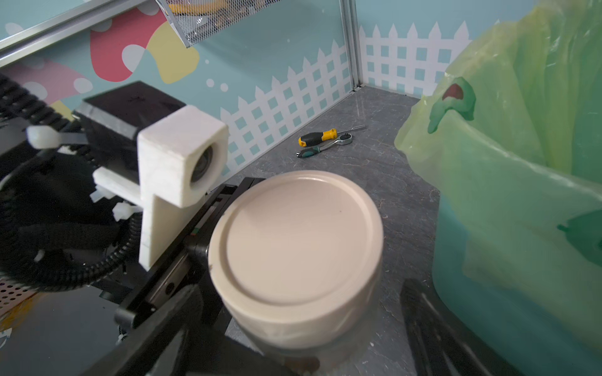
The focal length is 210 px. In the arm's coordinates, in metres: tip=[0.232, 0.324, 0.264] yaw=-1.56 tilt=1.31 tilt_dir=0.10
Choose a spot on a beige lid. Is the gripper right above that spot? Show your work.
Beige lid: at (295, 247)
Where the gripper would land: (297, 302)
Offset right in the picture: about 0.005 m
Offset up in the picture: about 0.013 m
Picture right, in the arm's axes = (cos(yaw), sin(yaw)) = (cos(-1.56), sin(-1.56)) = (0.011, -1.000)
Picture up, in the arm's axes = (-sin(yaw), cos(yaw)) = (1.000, 0.011)
Move = offset right * picture right + offset up * picture up = 0.005 * (0.011, -1.000) + 0.013 * (1.000, 0.011) = (0.013, -0.005) m
New position = tip + move = (0.232, 0.324) + (0.013, -0.005) = (0.245, 0.319) m
Length of the move = sqrt(0.013^2 + (-0.005)^2) = 0.014 m
Lined up (within 0.02 m)? 0.014 < 0.02, so yes
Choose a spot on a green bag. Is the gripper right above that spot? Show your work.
Green bag: at (515, 138)
Where the gripper would land: (297, 302)
Offset right in the picture: about 0.155 m
Offset up in the picture: about 0.097 m
Picture right, in the arm's axes = (cos(yaw), sin(yaw)) = (cos(-1.56), sin(-1.56)) = (0.011, -1.000)
Picture up, in the arm's axes = (-sin(yaw), cos(yaw)) = (1.000, 0.011)
Move = offset right * picture right + offset up * picture up = 0.155 * (0.011, -1.000) + 0.097 * (1.000, 0.011) = (0.099, -0.154) m
New position = tip + move = (0.232, 0.324) + (0.099, -0.154) = (0.331, 0.170) m
Length of the move = sqrt(0.099^2 + (-0.154)^2) = 0.183 m
Lined up (within 0.02 m)? 0.183 >= 0.02, so no
